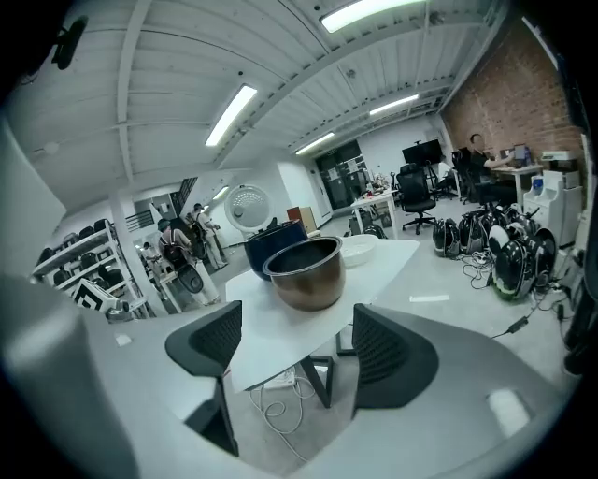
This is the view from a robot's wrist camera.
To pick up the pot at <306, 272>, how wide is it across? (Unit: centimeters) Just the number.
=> 18.5
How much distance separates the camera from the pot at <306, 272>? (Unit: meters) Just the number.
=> 0.310
